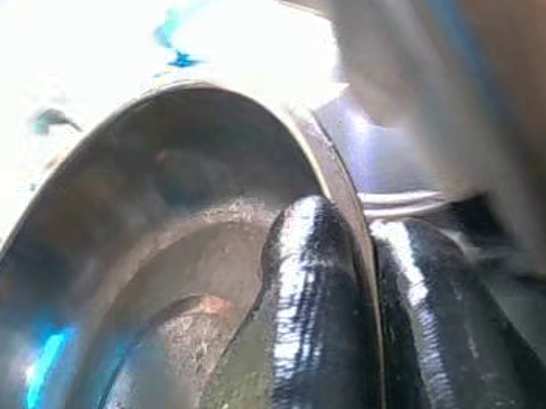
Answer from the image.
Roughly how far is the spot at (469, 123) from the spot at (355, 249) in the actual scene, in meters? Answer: 0.222 m
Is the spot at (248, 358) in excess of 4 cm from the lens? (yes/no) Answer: yes
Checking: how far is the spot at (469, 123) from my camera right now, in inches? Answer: 11.3 in
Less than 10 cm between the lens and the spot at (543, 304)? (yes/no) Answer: no
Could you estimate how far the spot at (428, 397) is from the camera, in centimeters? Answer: 6.0 cm
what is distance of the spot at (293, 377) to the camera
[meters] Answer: 0.060 m
